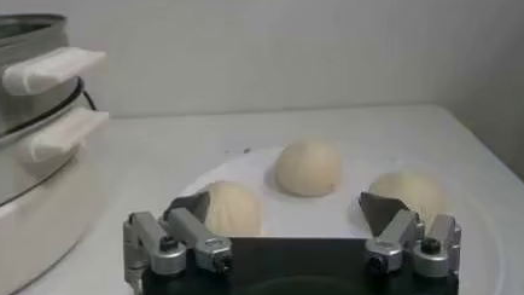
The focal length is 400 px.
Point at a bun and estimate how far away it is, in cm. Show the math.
Pixel: (308, 167)
Opposite edges: (273, 168), (341, 168)
Size in the image = 341 - 273 = 68 px
Real size: about 8.1 cm
Distance = focal length * real size / size in the image = 400 * 8.1 / 68 = 47.6 cm
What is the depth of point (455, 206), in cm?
44.4
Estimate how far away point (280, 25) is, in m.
0.670
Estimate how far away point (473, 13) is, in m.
0.657
